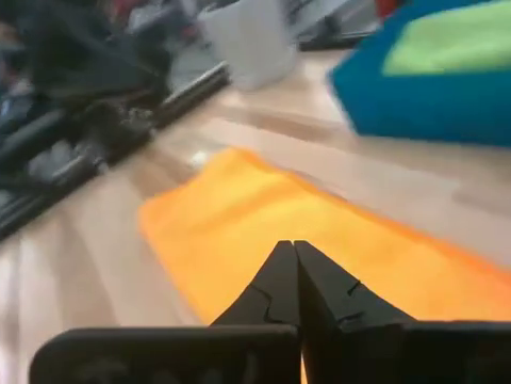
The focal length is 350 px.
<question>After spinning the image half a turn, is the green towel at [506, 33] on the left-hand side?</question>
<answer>Yes</answer>
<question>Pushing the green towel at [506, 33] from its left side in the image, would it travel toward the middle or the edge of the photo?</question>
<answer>The edge</answer>
